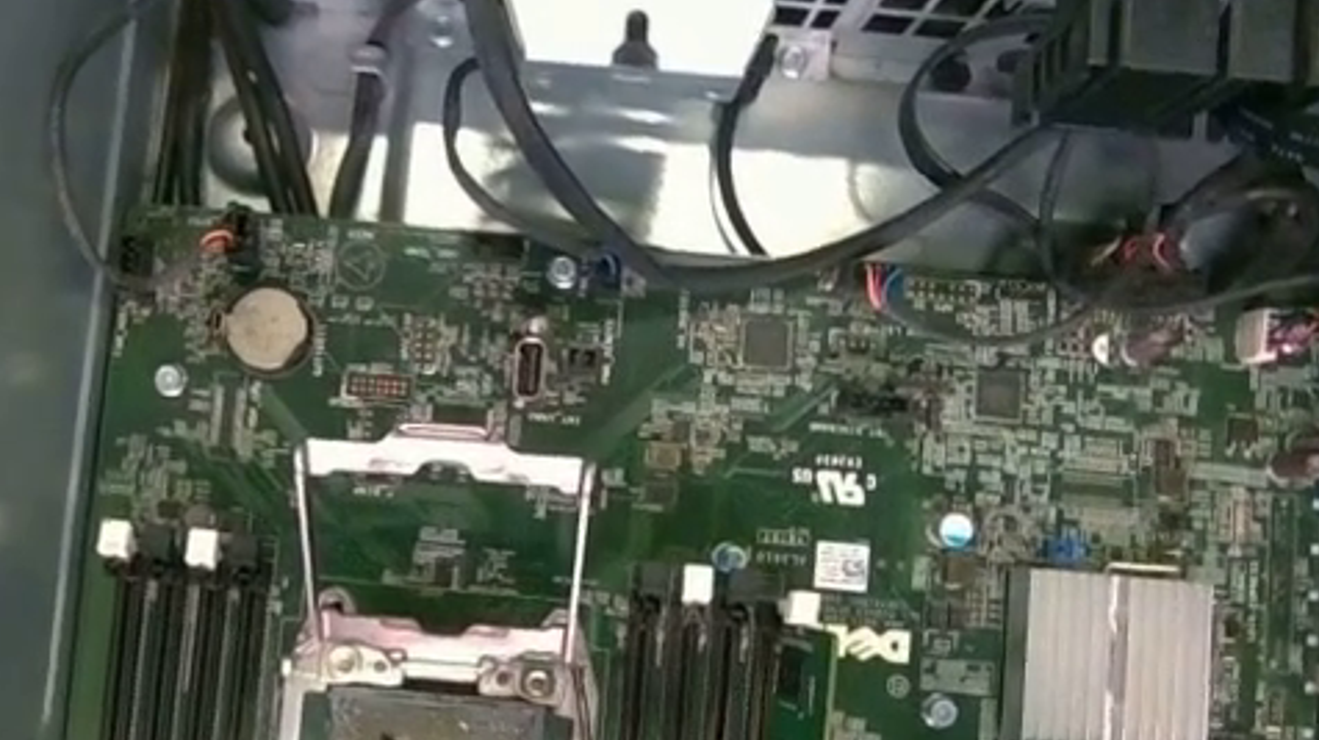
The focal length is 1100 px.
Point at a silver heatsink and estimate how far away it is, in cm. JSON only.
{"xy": [1109, 649], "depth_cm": 25.5}
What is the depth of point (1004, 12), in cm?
26.6
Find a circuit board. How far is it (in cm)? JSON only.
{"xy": [777, 433], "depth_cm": 27.0}
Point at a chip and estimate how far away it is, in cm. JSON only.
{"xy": [766, 331], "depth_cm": 27.2}
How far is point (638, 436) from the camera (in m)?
0.271
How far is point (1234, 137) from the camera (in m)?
0.215
